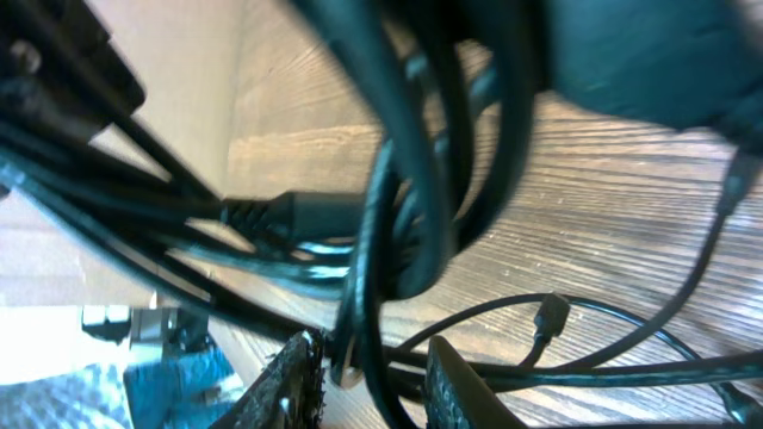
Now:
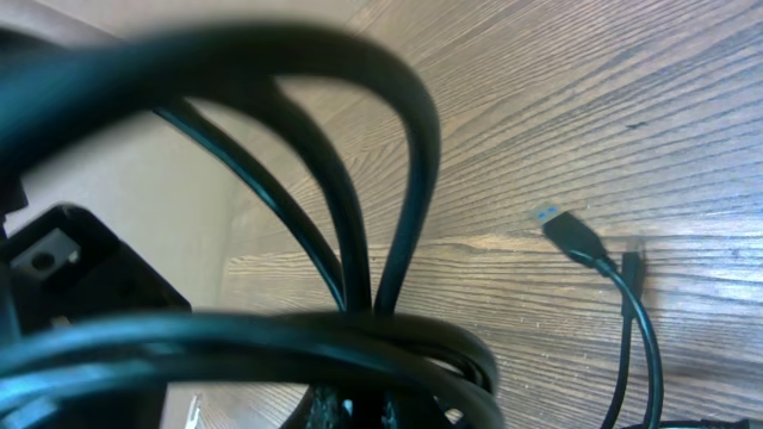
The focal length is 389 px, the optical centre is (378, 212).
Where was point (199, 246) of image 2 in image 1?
[202, 126]
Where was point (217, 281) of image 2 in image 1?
[222, 164]
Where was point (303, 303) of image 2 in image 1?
[305, 183]
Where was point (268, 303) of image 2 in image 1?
[273, 184]
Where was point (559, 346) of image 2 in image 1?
[580, 226]
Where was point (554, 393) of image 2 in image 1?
[567, 274]
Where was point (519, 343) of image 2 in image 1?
[534, 223]
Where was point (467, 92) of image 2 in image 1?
out of view
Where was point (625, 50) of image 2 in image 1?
out of view
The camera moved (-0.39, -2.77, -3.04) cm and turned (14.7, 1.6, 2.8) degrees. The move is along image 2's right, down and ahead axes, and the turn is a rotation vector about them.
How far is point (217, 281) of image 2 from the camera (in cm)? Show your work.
Match in image 1: (222, 164)
Lens distortion: small
Without the rotation = (222, 164) rotated by (-14.7, -1.6, -2.8) degrees = (209, 272)
Shift in y = 272 − 281 = -9 px, too small to triangulate
Depth ≈ 88.2 cm
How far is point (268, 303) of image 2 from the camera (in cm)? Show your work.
Match in image 1: (273, 184)
Lens distortion: small
Without the rotation = (273, 184) rotated by (-14.7, -1.6, -2.8) degrees = (261, 290)
Shift in y = 290 − 303 = -13 px
Pixels from centre = 290 − 212 = 78 px
Depth = (focal length × move down − pixels from centre × move ahead) ÷ shift = (389 × (-2.77) − 78 × (-3.04)) ÷ (-13) = (-1077.53 − (-237.12)) ÷ (-13) = -840.41 ÷ (-13) = 64.6 cm
